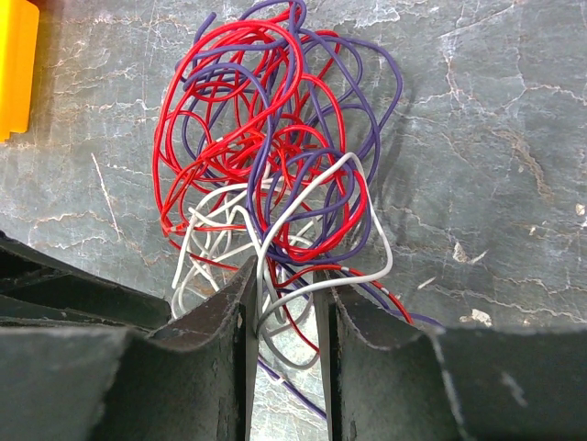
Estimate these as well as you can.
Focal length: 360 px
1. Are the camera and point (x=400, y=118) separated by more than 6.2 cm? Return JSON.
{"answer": true}
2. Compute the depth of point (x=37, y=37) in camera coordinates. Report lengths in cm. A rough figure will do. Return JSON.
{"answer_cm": 29}
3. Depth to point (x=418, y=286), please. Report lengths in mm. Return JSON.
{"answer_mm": 148}
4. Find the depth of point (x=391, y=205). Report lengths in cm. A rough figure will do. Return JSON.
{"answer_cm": 15}
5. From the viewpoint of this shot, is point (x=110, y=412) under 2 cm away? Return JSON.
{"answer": false}
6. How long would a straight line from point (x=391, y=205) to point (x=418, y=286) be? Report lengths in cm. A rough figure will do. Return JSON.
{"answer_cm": 4}
